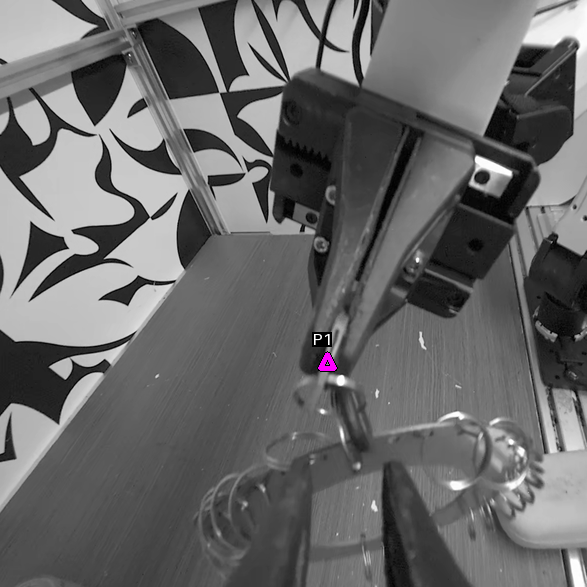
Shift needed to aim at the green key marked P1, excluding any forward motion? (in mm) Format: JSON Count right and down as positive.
{"right_mm": -3, "down_mm": -40}

